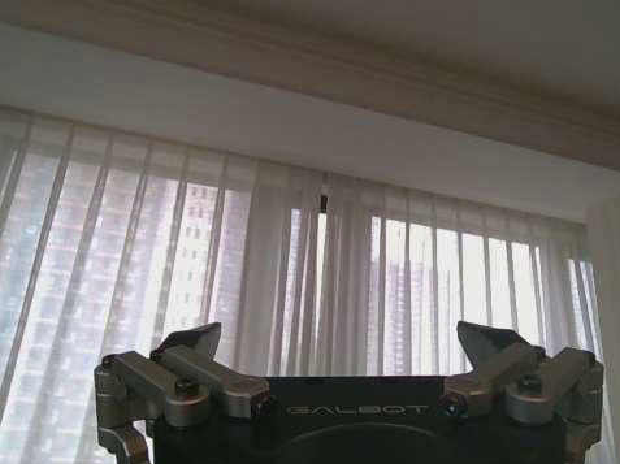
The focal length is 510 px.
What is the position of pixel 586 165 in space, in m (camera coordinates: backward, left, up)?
(-2.209, -1.207, 0.290)

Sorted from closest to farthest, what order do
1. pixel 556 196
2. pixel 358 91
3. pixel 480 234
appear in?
1. pixel 358 91
2. pixel 556 196
3. pixel 480 234

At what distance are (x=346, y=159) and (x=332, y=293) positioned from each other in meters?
0.695

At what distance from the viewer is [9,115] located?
2338 mm

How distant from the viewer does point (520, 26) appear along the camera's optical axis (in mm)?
1766

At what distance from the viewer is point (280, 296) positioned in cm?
253.1

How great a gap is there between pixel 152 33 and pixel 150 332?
1270 millimetres

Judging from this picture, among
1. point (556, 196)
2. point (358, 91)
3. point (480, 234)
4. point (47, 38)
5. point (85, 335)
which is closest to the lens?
point (47, 38)

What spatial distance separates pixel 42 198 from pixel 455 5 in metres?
1.909

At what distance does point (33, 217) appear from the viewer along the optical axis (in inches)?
89.82

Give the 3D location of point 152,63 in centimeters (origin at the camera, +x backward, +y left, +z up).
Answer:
(-175.1, 54.2, 58.4)

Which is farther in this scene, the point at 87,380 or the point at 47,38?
the point at 87,380

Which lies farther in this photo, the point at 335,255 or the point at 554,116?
the point at 335,255

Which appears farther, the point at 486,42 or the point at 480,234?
the point at 480,234

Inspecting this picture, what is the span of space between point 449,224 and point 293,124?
4.234 ft

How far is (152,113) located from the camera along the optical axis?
2148 millimetres

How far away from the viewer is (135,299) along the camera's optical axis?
231.5 cm

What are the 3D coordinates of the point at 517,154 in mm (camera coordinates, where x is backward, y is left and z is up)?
(-2162, -885, 333)

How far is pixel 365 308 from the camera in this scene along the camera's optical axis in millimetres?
2675

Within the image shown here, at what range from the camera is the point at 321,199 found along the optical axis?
280.4 centimetres

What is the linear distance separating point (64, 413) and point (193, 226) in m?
0.959

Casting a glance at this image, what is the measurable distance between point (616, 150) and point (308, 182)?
4.813ft

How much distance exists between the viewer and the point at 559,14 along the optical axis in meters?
1.695
